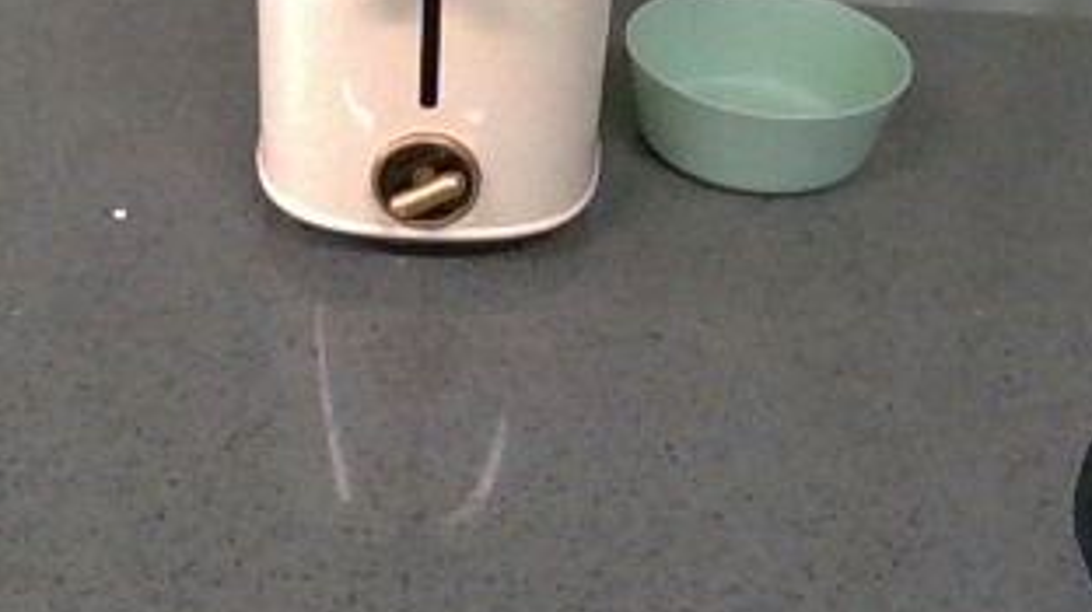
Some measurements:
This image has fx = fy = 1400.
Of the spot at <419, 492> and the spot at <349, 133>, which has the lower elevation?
the spot at <419, 492>
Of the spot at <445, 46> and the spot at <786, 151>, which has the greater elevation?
the spot at <445, 46>
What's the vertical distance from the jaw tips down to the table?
~240 mm
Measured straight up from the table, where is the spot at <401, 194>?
~40 mm
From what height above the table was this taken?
~311 mm
